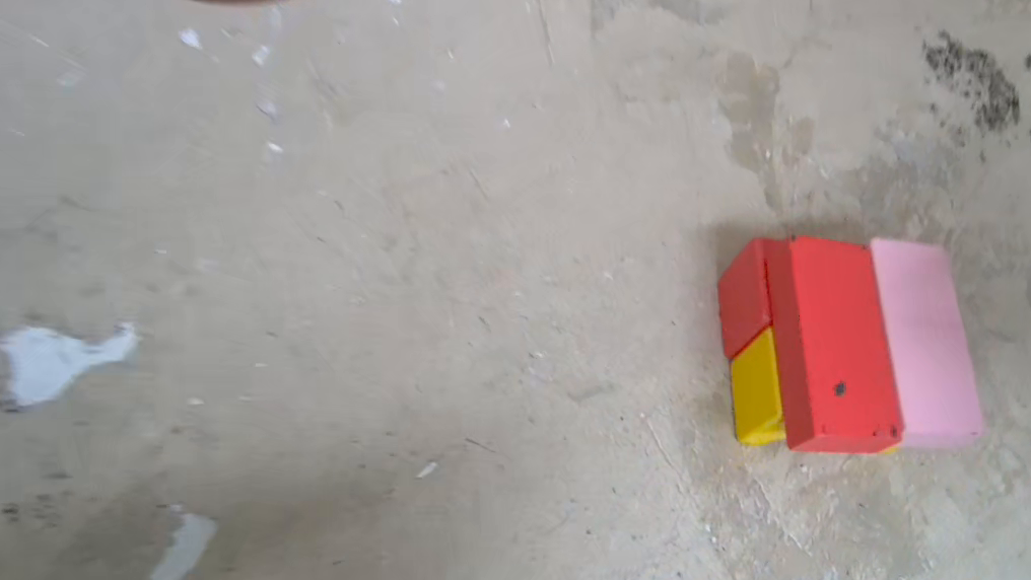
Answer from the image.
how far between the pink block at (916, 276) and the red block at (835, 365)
1.8 inches
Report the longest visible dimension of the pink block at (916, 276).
2.5 inches
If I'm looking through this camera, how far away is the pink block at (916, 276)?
8.6 inches
